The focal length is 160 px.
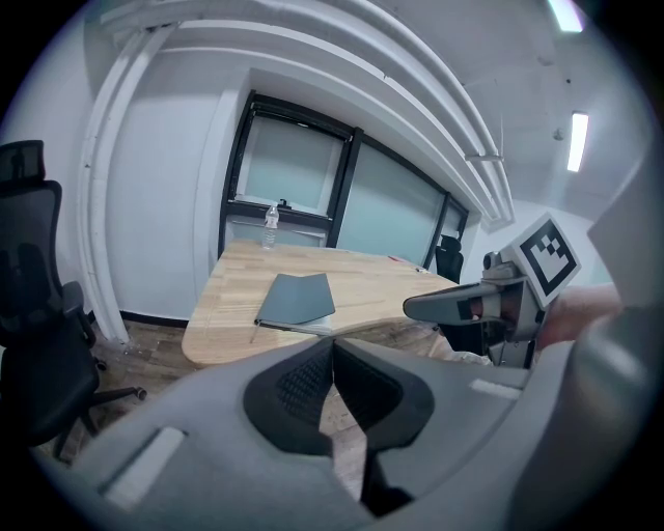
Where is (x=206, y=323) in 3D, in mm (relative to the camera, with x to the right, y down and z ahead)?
(-224, 108, 232)

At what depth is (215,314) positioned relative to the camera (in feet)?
0.847

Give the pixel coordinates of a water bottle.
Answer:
[271,218]

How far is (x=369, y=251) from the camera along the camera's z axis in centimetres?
173.0

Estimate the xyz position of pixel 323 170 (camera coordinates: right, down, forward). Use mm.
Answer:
(-62, -809, 1239)

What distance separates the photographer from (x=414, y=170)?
1567 mm

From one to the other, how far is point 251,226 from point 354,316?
1.136 m

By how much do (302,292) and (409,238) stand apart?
194.8 cm

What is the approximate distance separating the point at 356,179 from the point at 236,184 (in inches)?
40.99

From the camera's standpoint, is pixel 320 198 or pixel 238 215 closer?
pixel 238 215

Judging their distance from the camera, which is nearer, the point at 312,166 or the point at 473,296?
the point at 473,296

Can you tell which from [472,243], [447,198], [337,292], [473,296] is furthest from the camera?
[472,243]

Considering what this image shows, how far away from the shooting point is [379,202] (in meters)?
1.562

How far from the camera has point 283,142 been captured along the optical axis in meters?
1.030

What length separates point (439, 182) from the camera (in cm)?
171.3

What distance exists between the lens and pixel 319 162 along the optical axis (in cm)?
119.8

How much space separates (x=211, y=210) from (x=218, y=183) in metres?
0.188

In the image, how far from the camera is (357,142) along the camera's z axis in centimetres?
115.9
